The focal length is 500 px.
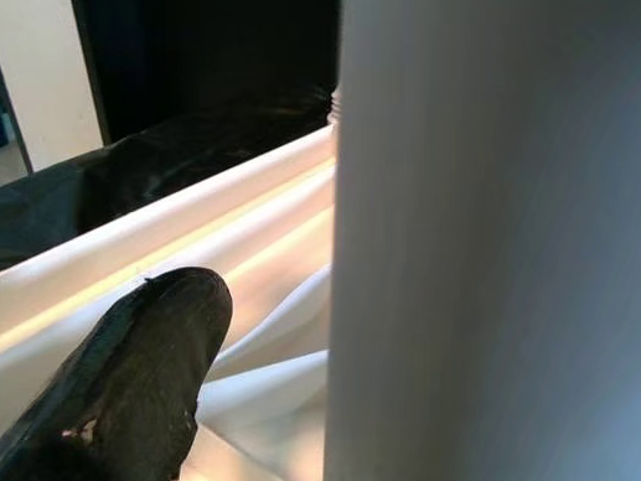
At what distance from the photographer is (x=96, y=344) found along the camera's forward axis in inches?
2.77

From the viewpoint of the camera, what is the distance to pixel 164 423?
7.4 centimetres

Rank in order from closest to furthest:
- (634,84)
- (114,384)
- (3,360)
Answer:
(634,84)
(114,384)
(3,360)

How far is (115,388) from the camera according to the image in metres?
0.064

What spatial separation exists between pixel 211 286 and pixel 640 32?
0.077 m

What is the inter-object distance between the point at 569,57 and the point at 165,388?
0.241 ft

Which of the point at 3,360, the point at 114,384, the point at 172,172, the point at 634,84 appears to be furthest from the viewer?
the point at 172,172

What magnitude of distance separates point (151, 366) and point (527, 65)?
0.068 meters

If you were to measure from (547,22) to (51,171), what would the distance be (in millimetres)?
446

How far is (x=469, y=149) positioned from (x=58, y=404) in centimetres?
6.9

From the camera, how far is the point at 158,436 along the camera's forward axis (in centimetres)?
7.3

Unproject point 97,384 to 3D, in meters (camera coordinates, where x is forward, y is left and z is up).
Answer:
(0.064, 0.028, -0.018)

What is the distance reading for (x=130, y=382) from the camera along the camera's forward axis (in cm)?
6.6

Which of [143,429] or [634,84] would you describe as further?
[143,429]

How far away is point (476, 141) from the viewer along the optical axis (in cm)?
7.9

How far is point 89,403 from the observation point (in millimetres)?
62

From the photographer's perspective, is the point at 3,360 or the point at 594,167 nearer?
the point at 594,167

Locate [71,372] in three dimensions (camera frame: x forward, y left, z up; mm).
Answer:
(67, 33, -17)

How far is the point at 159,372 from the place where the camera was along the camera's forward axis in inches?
2.86

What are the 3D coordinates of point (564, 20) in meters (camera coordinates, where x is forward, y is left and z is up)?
(0.065, -0.033, 0.029)

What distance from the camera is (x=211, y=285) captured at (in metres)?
0.094

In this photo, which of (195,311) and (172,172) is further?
(172,172)

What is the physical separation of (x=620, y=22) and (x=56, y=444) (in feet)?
0.280
